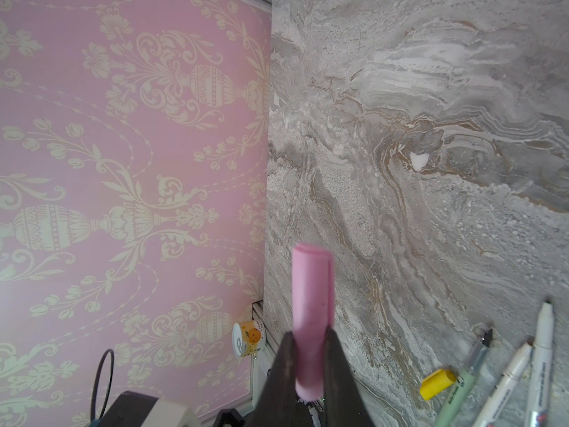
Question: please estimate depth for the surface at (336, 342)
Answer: 8.5 centimeters.

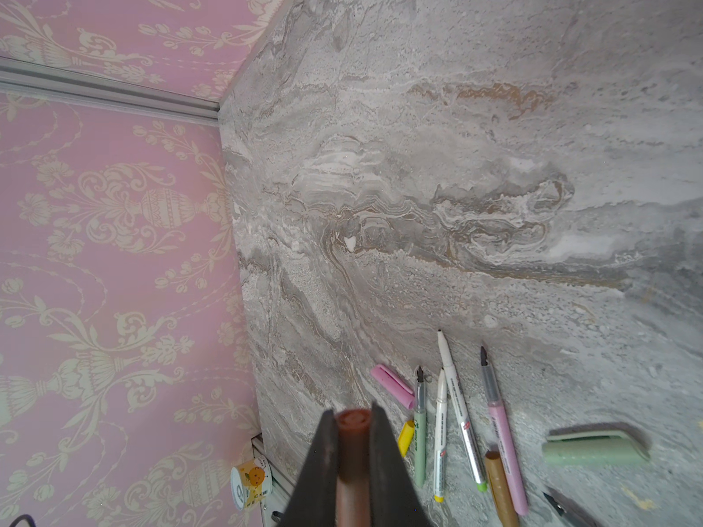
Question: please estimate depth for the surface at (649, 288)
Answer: 17.0 centimeters.

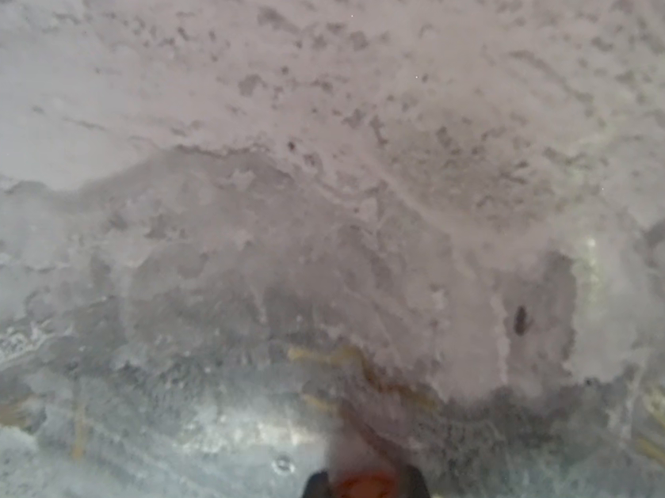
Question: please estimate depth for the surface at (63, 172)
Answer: 9.7 centimeters.

